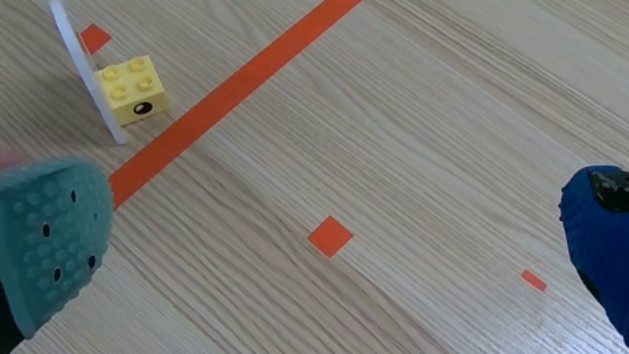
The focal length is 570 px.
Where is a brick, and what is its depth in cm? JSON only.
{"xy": [130, 85], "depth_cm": 33.8}
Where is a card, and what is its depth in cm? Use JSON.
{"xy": [84, 69], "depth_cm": 31.9}
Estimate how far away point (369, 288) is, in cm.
31.7
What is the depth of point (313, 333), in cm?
30.3
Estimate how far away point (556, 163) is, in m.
0.363
